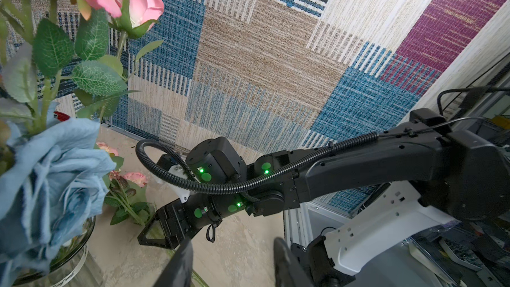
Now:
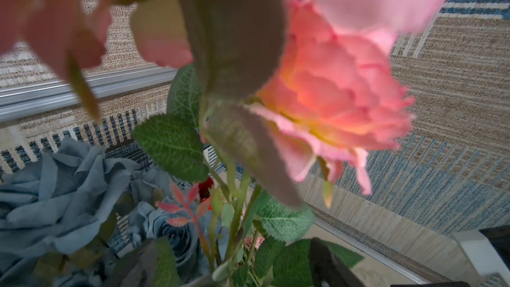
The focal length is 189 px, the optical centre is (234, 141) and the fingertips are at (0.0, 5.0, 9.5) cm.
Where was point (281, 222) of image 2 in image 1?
[95, 82]
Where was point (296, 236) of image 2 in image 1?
[109, 93]
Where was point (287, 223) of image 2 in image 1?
[99, 83]
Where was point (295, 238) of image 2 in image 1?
[107, 94]
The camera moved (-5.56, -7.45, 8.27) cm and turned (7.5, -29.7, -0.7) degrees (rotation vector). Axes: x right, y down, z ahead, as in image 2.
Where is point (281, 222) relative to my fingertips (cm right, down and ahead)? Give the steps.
Match in image 1: (95, 82)
Lens distortion: small, but non-square pixels can throw off triangulation
Estimated depth ≈ 12.7 cm
Right of the camera ≈ 3.2 cm
Down from the camera ≈ 5.1 cm
Offset = (right, down, depth) − fingertips = (3.2, 5.1, 12.7) − (0.0, 5.0, 9.5) = (3.2, 0.1, 3.2) cm
Between the fingers? no
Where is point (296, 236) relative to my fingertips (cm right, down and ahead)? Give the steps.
Match in image 1: (109, 93)
Lens distortion: small, but non-square pixels can throw off triangulation
Estimated depth ≈ 12.7 cm
Right of the camera ≈ 4.2 cm
Down from the camera ≈ 6.0 cm
Offset = (right, down, depth) − fingertips = (4.2, 6.0, 12.7) − (0.0, 5.0, 9.5) = (4.2, 1.0, 3.2) cm
Between the fingers? no
